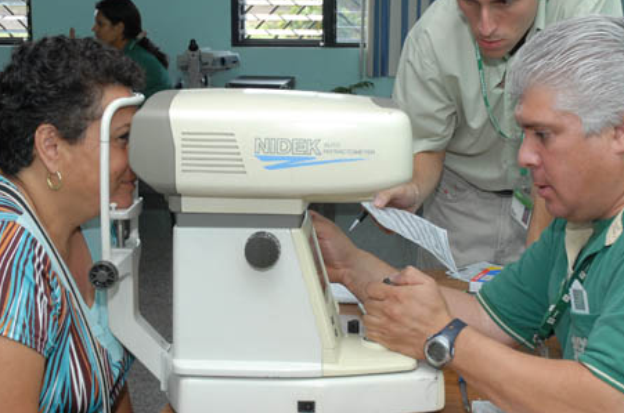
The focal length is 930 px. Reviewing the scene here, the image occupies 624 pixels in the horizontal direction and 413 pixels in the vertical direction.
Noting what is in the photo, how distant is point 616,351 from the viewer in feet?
3.59

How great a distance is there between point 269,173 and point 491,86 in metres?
1.12

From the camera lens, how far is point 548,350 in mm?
1573

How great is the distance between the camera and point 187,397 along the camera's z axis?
1.20 m

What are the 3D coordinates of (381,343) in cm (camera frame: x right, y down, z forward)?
(9, 19, 127)

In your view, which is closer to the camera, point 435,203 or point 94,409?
point 94,409

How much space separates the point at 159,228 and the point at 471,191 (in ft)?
12.3

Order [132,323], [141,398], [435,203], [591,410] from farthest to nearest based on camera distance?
[141,398], [435,203], [132,323], [591,410]

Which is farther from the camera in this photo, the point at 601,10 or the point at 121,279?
the point at 601,10

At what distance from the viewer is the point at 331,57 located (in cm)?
673

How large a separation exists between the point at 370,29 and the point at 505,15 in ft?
15.6

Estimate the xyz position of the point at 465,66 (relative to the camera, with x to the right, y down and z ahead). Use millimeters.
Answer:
(350, -318, 2140)

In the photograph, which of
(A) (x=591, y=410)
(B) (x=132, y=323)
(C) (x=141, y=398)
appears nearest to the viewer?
(A) (x=591, y=410)

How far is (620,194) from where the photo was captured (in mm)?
1254

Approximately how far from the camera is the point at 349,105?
117 centimetres

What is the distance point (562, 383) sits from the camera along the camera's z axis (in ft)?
3.68

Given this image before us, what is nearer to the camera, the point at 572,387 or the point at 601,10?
the point at 572,387

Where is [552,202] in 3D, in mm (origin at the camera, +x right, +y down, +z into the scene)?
(331, -5, 1283)

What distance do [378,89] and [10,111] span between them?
5.38 meters

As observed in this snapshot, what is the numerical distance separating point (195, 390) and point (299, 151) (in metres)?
0.34

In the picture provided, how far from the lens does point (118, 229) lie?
4.28ft

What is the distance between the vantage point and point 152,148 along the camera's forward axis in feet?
3.67

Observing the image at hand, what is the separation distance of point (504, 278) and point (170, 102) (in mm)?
697
